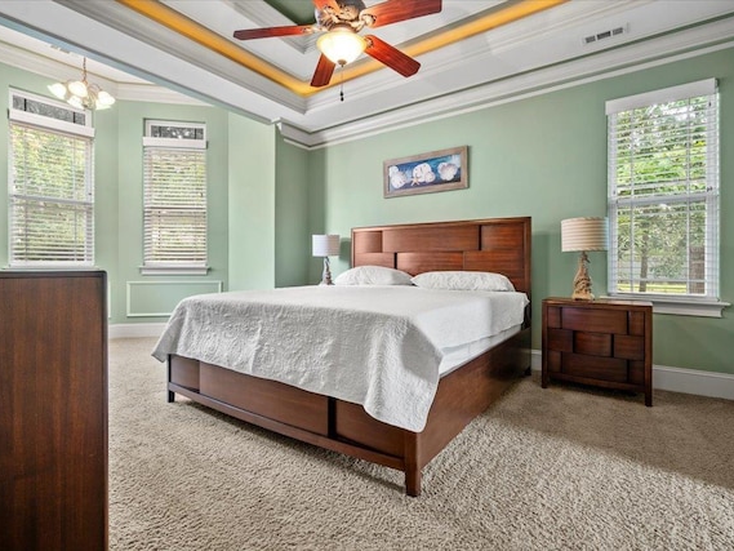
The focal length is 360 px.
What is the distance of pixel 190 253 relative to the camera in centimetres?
511

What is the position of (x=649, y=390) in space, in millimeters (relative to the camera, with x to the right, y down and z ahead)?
(1954, 793, 2416)

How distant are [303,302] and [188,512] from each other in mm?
1053

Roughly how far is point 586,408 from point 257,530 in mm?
2192

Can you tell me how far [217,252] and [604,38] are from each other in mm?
4901

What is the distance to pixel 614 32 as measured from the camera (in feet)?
8.82

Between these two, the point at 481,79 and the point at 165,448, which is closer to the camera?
the point at 165,448

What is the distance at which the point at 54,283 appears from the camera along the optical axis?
3.16 ft

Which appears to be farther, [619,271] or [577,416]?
[619,271]

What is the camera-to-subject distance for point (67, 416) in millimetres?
975

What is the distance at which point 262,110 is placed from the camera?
4.23 m

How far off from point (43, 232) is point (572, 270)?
19.3ft

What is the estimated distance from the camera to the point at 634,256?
2917 mm

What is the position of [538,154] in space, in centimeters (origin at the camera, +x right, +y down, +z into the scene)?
(162, -115, 333)

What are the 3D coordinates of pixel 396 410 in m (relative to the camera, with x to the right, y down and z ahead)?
(0.13, 0.57, 1.51)

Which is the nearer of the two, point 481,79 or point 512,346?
point 512,346

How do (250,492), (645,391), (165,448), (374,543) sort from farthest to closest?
(645,391) → (165,448) → (250,492) → (374,543)

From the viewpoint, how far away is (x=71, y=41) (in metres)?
2.84

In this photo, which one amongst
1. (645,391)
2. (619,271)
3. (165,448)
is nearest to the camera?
(165,448)

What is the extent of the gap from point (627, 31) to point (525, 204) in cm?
146

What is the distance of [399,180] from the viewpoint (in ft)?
13.8

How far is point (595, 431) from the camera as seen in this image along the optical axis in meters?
2.07

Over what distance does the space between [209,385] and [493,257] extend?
2638 mm
